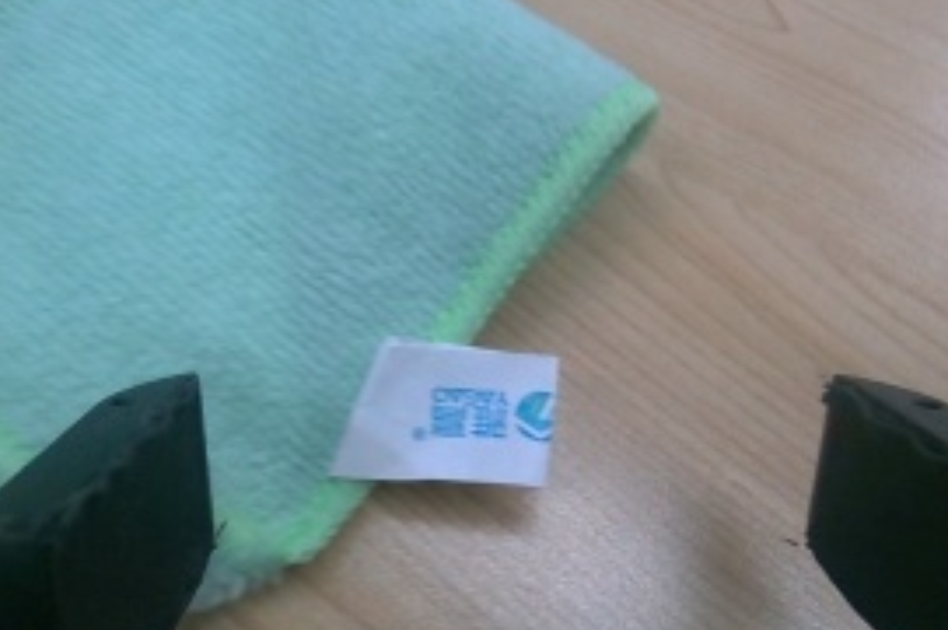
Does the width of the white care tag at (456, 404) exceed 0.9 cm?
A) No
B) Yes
B
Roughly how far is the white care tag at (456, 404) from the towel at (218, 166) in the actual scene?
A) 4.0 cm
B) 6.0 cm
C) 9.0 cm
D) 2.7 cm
B
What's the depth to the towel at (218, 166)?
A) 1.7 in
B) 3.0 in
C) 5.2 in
C
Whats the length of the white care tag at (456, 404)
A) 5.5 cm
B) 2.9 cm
B
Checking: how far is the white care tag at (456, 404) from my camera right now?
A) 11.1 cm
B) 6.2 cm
A
